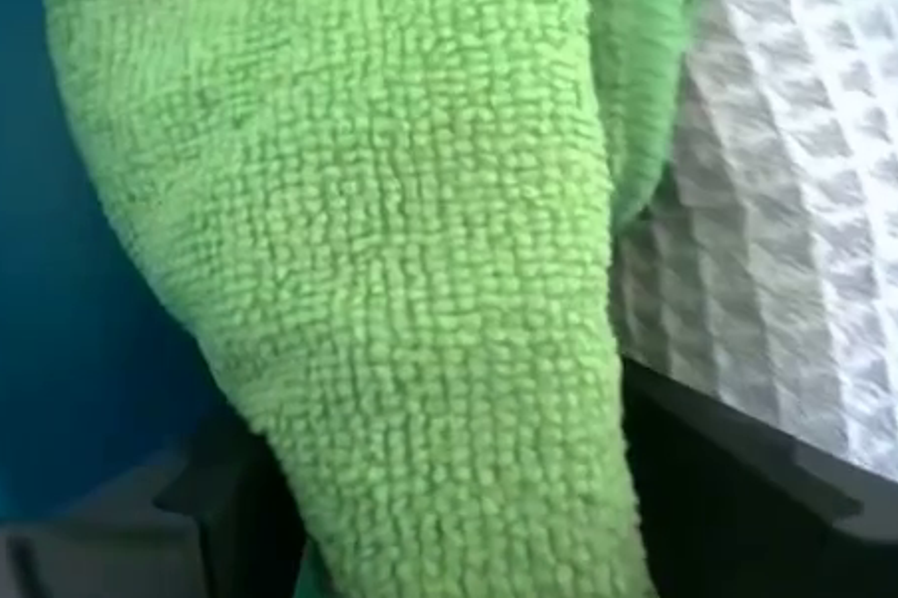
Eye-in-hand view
How big is the sideways gap from the hand to the rolled lime-green towel @ (408, 263), and which way? Left 0.008 metres.
The pale waffle-weave towel @ (827, 183) sideways from the fingers: how far? Right 0.056 metres.
camera to the pale waffle-weave towel @ (827, 183) distance pls 0.097 metres.
In the wrist camera image, does the gripper need to move up or down to point straight at the pale waffle-weave towel @ (827, 183)? Up.
